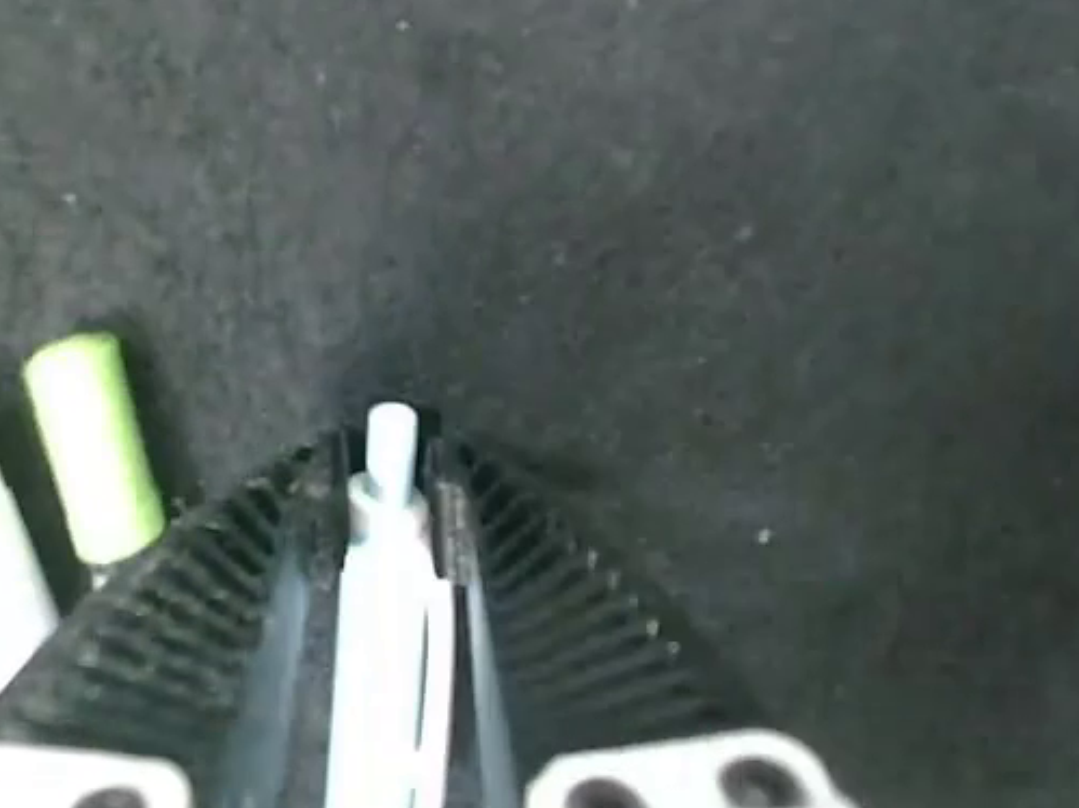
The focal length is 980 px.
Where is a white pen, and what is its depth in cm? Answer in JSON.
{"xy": [392, 679], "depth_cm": 12.7}
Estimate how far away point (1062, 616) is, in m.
0.13
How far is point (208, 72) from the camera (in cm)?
10.8
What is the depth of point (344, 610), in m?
0.13
